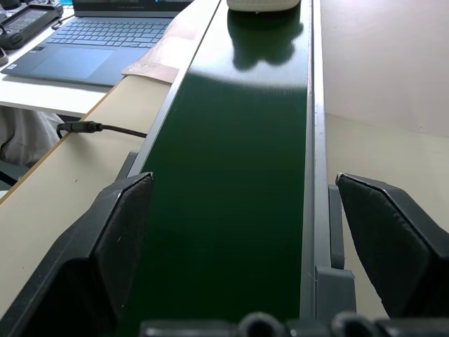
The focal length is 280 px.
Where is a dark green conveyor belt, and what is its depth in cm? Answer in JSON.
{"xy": [236, 274], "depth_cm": 10.5}
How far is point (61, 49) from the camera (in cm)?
53.9
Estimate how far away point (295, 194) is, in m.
0.13
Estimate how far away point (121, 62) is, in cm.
46.6
